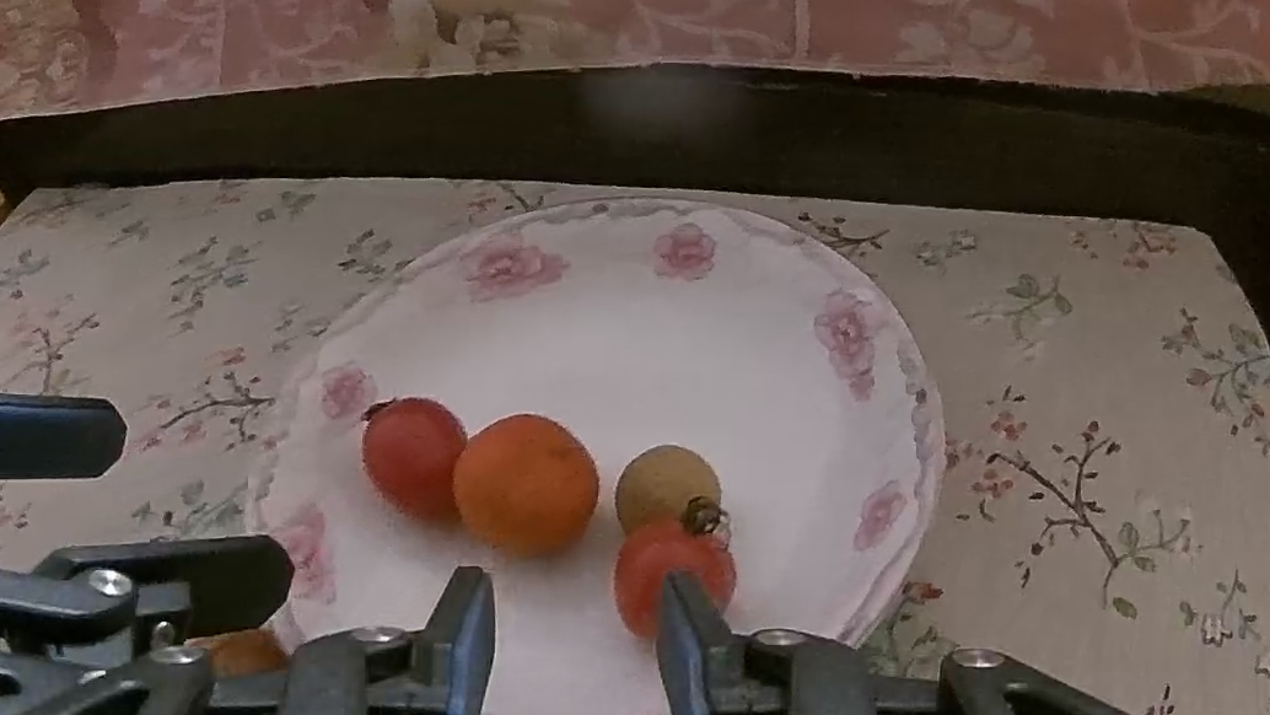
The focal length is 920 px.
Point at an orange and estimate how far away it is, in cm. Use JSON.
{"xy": [525, 478], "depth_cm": 22.6}
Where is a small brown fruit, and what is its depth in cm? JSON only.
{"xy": [661, 483], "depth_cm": 22.5}
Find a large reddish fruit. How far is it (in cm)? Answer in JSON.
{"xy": [415, 439], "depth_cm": 24.5}
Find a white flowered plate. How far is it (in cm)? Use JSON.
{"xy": [640, 322], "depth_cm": 28.7}
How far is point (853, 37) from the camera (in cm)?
27.3
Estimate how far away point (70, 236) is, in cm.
41.7
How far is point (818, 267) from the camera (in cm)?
25.9
